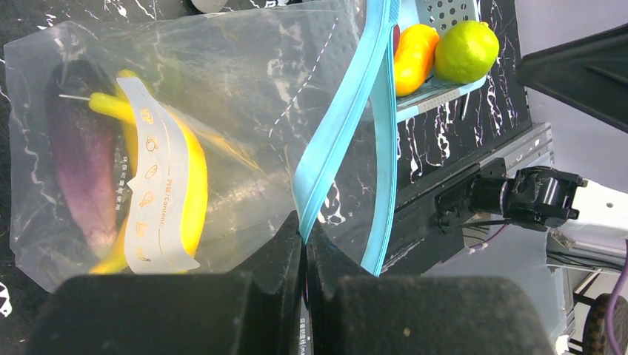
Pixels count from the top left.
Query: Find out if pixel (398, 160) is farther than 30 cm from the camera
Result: Yes.
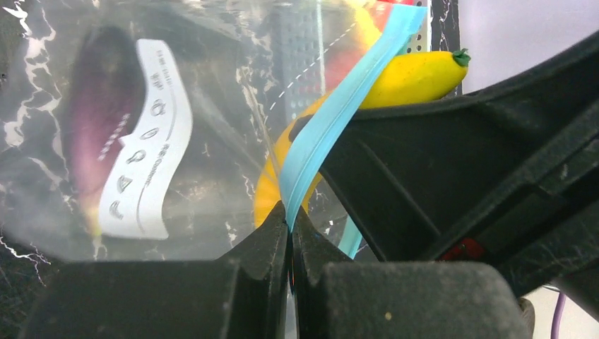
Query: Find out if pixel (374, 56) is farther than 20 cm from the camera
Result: No.
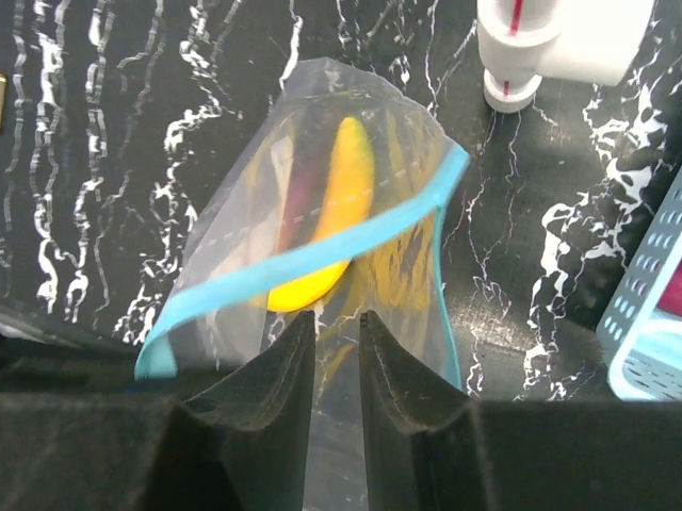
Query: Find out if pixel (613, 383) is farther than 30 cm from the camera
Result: No.
